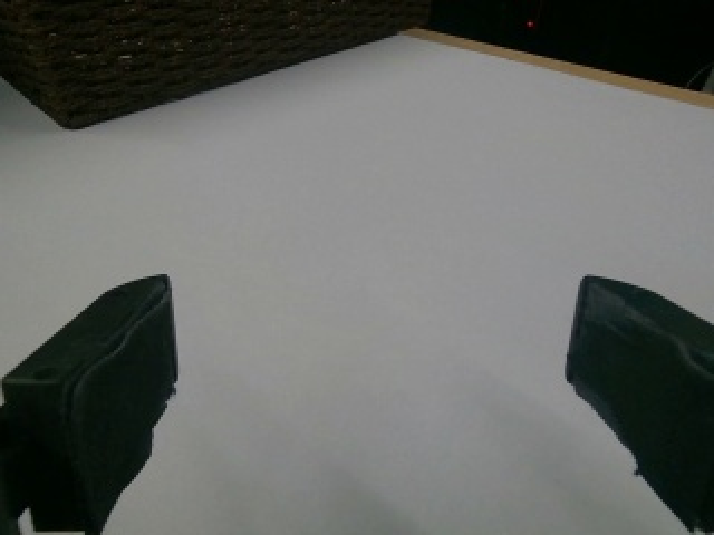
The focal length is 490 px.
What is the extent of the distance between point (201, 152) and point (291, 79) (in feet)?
0.443

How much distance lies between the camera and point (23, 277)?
197 mm

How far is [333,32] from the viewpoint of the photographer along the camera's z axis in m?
0.423

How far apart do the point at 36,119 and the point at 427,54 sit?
321mm

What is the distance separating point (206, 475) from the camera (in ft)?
0.447

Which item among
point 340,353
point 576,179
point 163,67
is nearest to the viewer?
point 340,353

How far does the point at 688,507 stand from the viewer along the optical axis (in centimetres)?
7.2

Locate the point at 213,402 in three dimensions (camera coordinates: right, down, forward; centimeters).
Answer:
(-4.7, 4.4, 15.5)

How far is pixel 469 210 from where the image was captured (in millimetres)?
246

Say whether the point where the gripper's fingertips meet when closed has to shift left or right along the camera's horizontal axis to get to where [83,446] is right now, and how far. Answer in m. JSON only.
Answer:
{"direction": "left", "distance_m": 0.038}

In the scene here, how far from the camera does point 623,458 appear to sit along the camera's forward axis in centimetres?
14.7

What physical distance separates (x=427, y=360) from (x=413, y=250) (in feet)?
0.203

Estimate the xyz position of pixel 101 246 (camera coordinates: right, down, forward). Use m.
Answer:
(-0.117, -0.010, 0.215)

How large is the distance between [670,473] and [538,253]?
0.155m

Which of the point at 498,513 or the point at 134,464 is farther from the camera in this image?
the point at 498,513

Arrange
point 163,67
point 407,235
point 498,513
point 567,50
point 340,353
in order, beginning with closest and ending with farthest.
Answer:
point 498,513 < point 340,353 < point 407,235 < point 163,67 < point 567,50

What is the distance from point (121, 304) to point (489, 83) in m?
0.368

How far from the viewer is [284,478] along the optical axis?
13.7cm

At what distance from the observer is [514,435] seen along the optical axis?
0.495 ft

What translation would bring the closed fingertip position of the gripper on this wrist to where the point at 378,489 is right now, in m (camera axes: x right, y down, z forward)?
(0.004, 0.056, 0.023)

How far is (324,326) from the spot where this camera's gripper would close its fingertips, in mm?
73

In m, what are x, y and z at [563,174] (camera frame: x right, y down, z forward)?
(0.114, -0.052, 0.276)

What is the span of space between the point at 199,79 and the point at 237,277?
0.218 metres

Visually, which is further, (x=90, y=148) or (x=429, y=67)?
(x=429, y=67)

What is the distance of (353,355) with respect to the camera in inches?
6.80

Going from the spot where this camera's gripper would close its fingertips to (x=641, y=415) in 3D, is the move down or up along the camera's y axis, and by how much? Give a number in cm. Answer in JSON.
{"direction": "down", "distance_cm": 1.7}

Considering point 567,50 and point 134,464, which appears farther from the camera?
point 567,50
